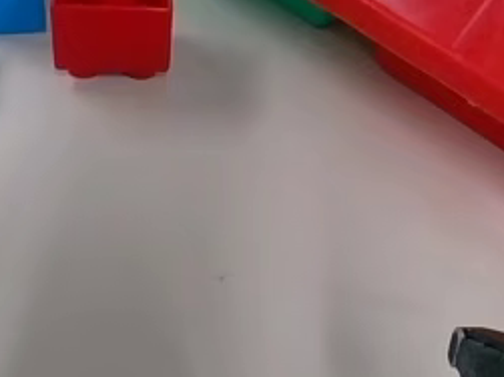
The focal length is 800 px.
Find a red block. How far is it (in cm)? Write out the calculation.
Position in the image: (111, 1)
Edges: (53, 15), (171, 15)
Span in pixels = 171 - 53 = 118 px
Real span ≈ 3.2 cm
Distance = focal length · real span / span in pixels = 800 · 3.2 / 118 = 21.7 cm
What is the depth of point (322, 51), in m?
0.247
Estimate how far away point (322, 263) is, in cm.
18.5
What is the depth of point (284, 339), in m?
0.170
